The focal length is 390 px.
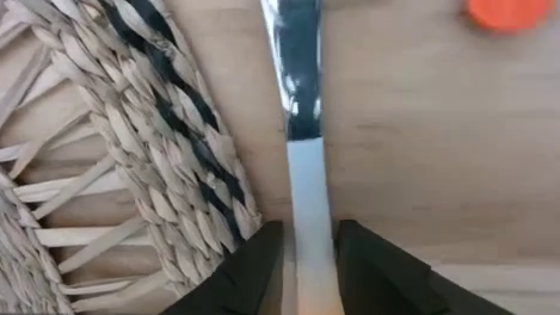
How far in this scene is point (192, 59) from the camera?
8.8 cm

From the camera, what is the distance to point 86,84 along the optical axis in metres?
0.09

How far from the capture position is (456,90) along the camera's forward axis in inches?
3.50

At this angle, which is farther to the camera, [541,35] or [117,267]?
[117,267]

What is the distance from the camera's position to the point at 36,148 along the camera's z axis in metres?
0.10

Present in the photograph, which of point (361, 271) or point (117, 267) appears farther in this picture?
point (117, 267)

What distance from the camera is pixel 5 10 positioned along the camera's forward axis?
85 millimetres

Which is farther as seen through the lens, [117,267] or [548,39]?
[117,267]

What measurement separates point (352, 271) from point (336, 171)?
0.080 feet

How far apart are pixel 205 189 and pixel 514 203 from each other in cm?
7.7

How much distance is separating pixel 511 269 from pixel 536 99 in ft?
0.15

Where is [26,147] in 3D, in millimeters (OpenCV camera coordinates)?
(-64, -3, 96)

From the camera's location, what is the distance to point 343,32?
86 mm

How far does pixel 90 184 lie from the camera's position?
0.10m

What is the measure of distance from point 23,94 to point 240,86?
0.05 metres

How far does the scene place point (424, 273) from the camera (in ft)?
0.23

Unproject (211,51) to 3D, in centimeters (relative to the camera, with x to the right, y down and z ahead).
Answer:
(-1.5, -2.4, 8.8)

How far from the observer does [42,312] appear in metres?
0.11

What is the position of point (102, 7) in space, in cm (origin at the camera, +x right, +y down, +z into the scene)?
(-4.0, -3.3, 8.6)

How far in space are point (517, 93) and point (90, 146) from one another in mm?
102

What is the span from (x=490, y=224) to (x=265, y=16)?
0.247 ft
